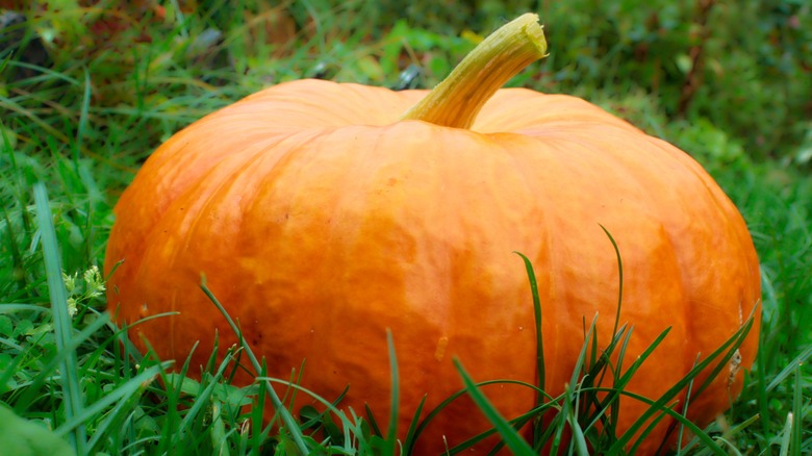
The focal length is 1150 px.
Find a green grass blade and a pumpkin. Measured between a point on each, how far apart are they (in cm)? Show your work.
Green grass blade: pixel (537, 323), depth ≈ 56.7 cm
Pumpkin: pixel (434, 244), depth ≈ 58.4 cm
Offset in the image plane ≈ 6.3 cm
Depth offset = 58.4 - 56.7 = 1.7 cm
Straight-line distance = sqrt(offset in the image plane^2 + depth offset^2) = sqrt(6.3^2 + 1.7^2) = 6.5 cm
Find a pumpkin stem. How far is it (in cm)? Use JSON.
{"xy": [482, 74], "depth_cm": 66.8}
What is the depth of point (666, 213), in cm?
62.8
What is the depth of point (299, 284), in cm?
58.9
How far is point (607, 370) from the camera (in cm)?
59.4
